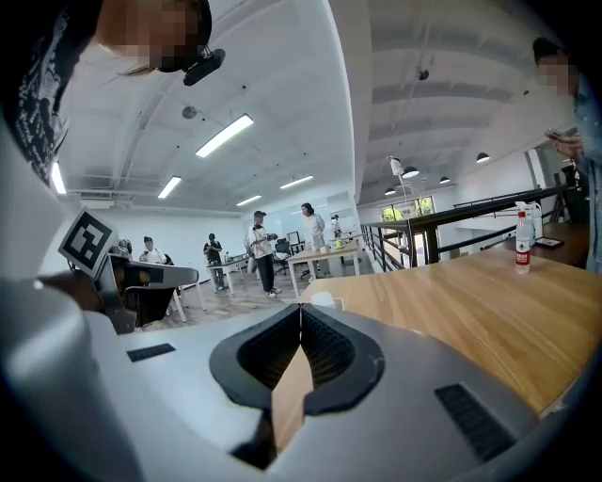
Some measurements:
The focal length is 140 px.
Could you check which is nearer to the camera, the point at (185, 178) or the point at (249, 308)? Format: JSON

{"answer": "point at (249, 308)"}

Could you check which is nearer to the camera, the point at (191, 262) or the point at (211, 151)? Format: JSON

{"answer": "point at (211, 151)"}

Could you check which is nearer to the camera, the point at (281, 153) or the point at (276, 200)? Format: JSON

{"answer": "point at (281, 153)"}

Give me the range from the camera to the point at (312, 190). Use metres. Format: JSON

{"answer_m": 5.38}

